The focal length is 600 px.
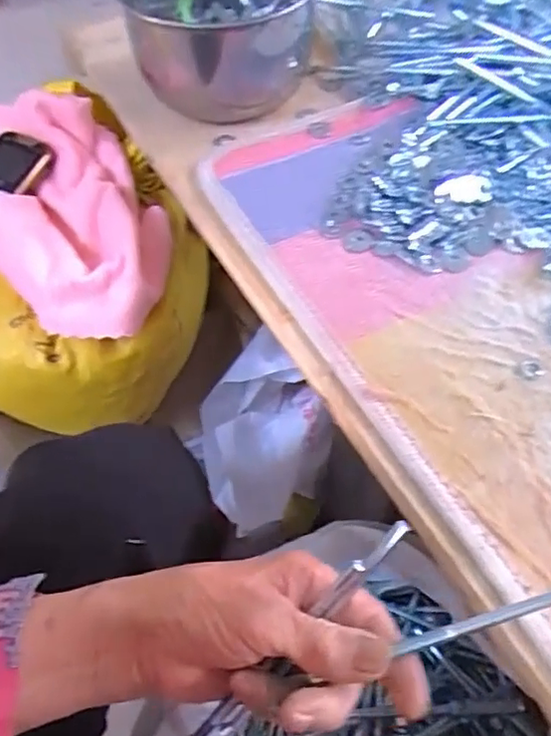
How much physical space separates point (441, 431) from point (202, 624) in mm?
172

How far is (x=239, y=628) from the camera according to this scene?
0.258 meters

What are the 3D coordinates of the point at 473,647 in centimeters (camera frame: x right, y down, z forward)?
(17.2, 24.2, 50.5)

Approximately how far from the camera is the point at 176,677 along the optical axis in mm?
275

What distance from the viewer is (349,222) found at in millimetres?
445

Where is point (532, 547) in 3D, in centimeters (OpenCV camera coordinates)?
(13.3, 9.3, 30.4)

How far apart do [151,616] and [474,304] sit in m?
0.279

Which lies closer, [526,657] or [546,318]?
[526,657]

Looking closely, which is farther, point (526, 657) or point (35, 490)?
point (35, 490)

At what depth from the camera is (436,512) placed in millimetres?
318

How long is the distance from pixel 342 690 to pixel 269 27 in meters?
0.460

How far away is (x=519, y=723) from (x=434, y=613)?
102 mm

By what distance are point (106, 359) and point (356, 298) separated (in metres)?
0.227

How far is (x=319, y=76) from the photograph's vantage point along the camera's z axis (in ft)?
1.876

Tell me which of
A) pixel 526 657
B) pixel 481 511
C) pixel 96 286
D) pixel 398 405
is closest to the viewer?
pixel 526 657

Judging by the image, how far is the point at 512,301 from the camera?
0.406m

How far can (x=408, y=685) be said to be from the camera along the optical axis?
10.05 inches

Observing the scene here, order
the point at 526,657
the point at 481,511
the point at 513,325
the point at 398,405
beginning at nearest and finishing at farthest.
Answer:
the point at 526,657 < the point at 481,511 < the point at 398,405 < the point at 513,325

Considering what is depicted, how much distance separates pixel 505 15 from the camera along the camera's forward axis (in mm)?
568

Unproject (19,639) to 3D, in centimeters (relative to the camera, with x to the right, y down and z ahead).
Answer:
(-12.3, 13.0, 28.4)

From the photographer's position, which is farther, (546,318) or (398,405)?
(546,318)

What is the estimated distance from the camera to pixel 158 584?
28.4 cm

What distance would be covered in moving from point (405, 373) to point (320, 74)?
35.1 cm
